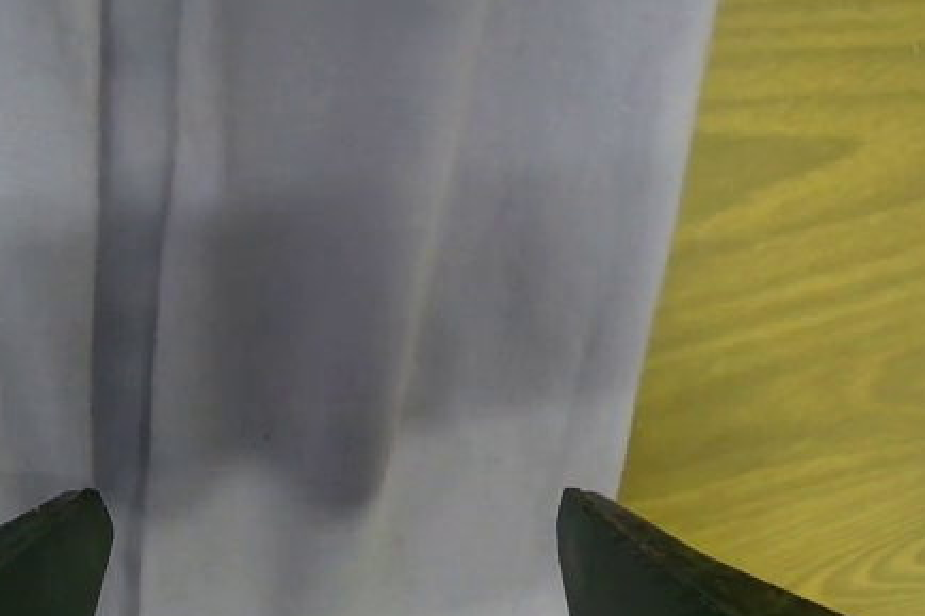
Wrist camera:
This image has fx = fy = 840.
[request] How far apart are the fingertips and the cloth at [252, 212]?
[reply] approx. 5.3 cm
